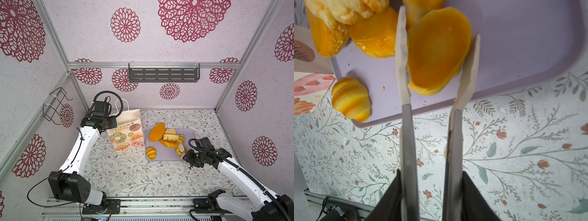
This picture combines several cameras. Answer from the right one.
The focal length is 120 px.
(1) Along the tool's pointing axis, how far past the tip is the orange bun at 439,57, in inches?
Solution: 3.0 in
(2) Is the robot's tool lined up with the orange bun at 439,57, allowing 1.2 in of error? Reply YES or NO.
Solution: NO
